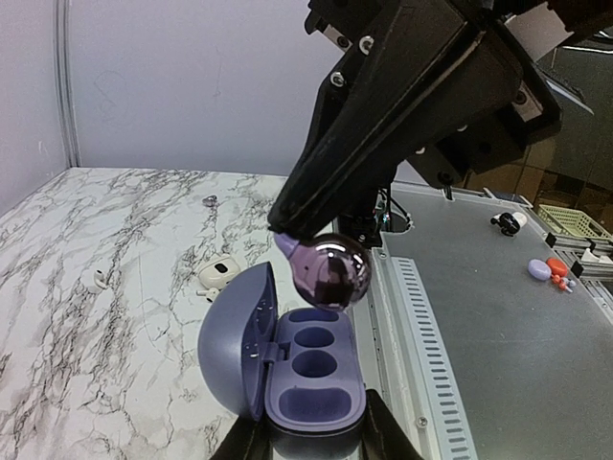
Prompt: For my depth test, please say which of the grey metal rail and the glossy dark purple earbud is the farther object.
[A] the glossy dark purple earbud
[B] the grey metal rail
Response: [B] the grey metal rail

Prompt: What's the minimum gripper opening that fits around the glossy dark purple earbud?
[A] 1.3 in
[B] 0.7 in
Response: [B] 0.7 in

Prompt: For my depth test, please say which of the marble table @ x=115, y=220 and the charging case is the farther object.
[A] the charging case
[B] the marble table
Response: [B] the marble table

